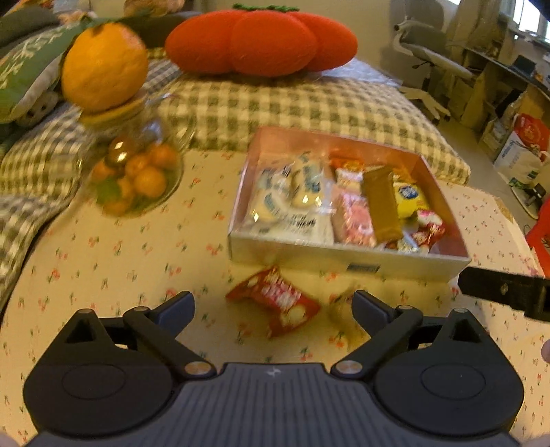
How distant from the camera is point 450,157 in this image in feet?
1.22

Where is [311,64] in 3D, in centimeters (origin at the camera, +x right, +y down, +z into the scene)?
(6.4, -27.9, 35.2)

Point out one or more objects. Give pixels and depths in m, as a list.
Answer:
- red pumpkin pillow (261,41): 0.288 m
- checked cushion (292,103): 0.349 m
- brown bar (382,203): 0.268 m
- shallow pink box (347,256): 0.216 m
- red snack packet (275,303): 0.193 m

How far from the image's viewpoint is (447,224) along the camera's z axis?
25.9 cm

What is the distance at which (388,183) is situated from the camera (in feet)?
0.90

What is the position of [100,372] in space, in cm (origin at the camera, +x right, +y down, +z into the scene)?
(-4.6, 3.7, 4.9)

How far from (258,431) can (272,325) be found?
162 millimetres

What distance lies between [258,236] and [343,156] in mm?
220

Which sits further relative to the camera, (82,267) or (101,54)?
(82,267)

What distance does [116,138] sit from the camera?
0.740 ft

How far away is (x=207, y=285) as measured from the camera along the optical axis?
22.9 centimetres

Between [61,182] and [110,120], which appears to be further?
[61,182]

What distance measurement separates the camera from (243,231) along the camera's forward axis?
24.4 centimetres

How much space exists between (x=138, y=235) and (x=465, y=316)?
29.1cm

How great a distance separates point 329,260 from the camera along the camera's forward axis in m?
0.22

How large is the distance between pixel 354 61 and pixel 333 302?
2.306ft

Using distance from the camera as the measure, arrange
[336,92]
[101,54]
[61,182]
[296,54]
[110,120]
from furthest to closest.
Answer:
[336,92], [296,54], [61,182], [110,120], [101,54]

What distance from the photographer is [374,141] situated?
0.36 meters
